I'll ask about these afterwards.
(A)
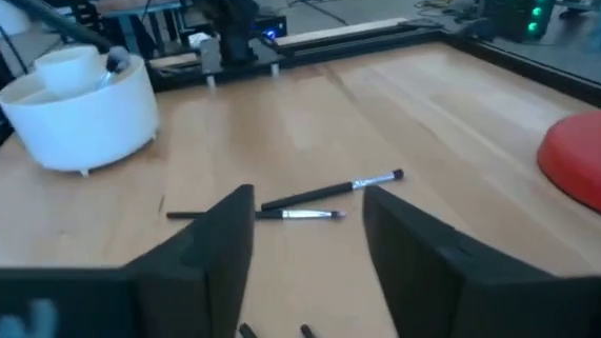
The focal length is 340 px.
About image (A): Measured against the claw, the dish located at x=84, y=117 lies left.
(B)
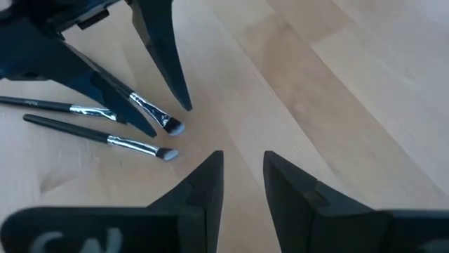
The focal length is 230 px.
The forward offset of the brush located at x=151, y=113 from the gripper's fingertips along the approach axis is 7.9 cm.
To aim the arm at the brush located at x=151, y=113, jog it 6.8 cm to the left and 0.2 cm up.
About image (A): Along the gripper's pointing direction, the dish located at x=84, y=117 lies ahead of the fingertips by 22.7 cm.
